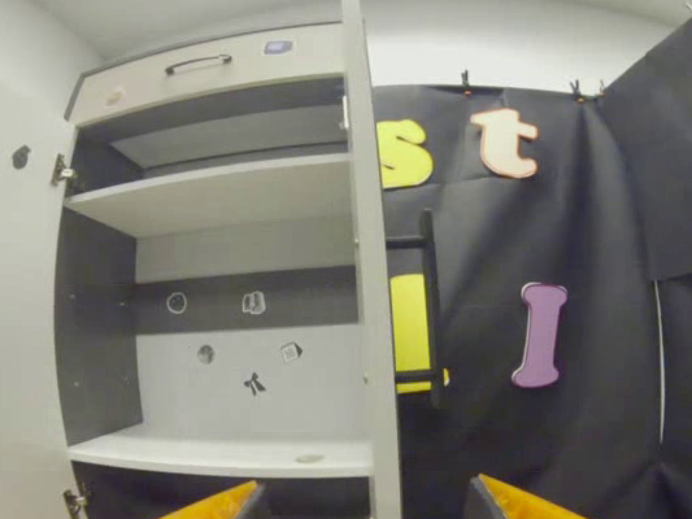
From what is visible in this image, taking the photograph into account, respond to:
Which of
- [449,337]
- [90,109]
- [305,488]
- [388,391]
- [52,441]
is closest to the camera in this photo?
[388,391]

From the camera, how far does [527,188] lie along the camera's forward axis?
0.998 m

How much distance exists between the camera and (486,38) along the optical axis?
4.171 feet

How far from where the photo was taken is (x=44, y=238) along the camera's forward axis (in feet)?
1.671

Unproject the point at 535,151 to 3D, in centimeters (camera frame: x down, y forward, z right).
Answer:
(-35.4, 102.5, 50.7)

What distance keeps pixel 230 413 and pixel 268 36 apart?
78.8cm

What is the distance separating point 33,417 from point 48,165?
422 mm

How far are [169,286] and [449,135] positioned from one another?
82.7 cm

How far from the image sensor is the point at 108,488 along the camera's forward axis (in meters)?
0.555

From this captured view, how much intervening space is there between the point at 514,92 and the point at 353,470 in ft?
3.957

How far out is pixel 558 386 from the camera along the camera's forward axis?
89.1cm

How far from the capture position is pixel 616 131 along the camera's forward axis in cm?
97.9

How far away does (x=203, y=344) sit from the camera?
0.781 metres

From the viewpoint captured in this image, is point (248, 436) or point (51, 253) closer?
point (51, 253)

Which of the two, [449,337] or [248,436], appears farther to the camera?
[449,337]

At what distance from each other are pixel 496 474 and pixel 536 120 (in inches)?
43.71

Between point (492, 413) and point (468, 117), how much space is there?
905 mm

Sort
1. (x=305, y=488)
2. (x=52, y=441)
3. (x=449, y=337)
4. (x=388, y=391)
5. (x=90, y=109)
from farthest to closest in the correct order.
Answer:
(x=449, y=337) > (x=305, y=488) > (x=90, y=109) > (x=52, y=441) > (x=388, y=391)

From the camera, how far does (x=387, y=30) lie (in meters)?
1.334

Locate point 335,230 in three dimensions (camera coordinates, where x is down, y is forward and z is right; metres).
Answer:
(-0.064, 0.791, -0.020)

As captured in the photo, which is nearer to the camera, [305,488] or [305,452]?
[305,452]

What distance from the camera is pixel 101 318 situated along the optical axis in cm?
66.9

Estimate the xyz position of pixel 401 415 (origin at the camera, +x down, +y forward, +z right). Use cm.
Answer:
(41.5, 90.7, 13.2)
